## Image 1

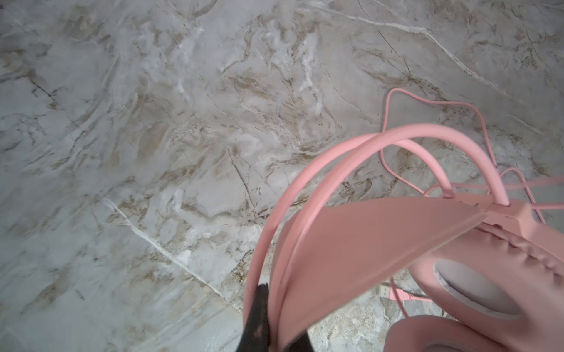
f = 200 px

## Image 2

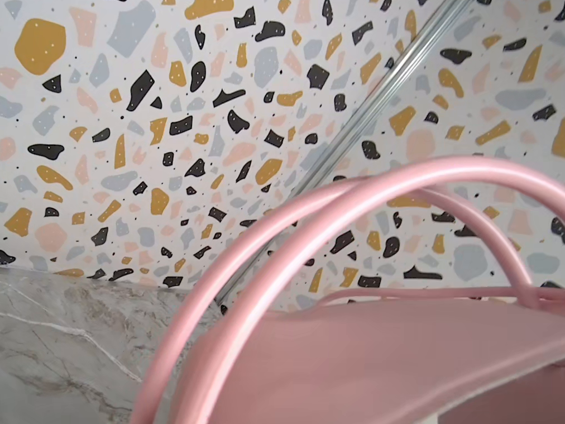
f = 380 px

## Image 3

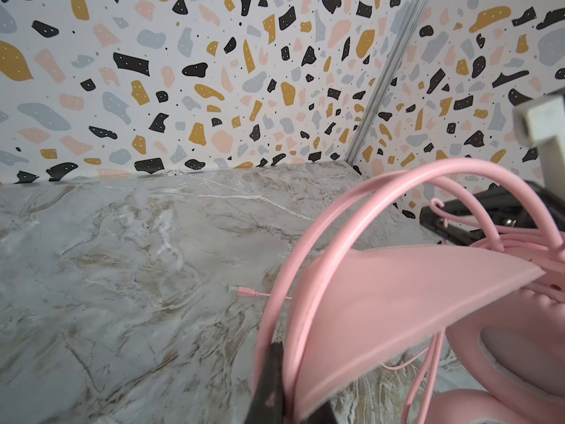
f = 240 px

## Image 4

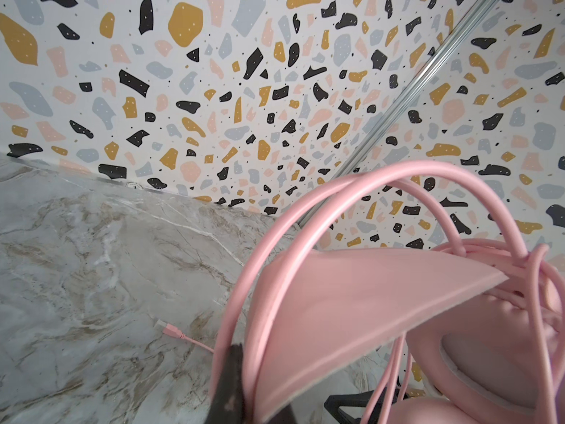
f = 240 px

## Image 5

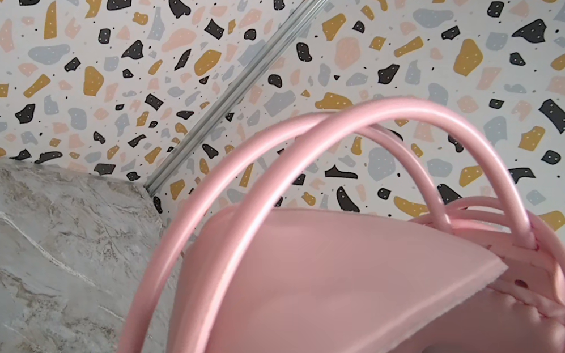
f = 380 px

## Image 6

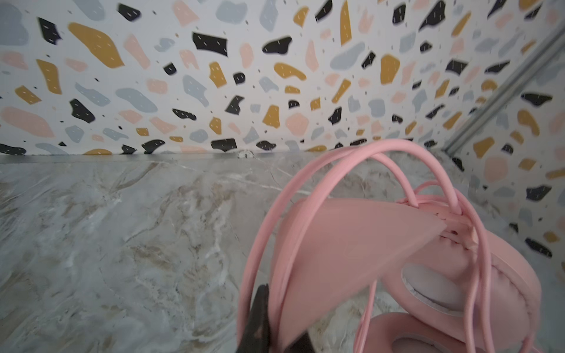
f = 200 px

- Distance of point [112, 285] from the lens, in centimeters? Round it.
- approx. 28 cm
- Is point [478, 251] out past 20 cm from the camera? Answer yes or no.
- no
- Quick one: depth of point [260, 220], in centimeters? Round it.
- approx. 37 cm
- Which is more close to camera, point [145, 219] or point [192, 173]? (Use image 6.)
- point [145, 219]
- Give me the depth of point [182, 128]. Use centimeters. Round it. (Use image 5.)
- approx. 90 cm
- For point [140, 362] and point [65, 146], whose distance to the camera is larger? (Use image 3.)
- point [65, 146]
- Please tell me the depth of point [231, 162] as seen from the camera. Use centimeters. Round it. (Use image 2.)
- approx. 76 cm
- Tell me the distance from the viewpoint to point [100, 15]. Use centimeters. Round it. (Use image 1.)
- approx. 32 cm
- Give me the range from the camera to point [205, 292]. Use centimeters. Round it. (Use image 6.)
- approx. 29 cm
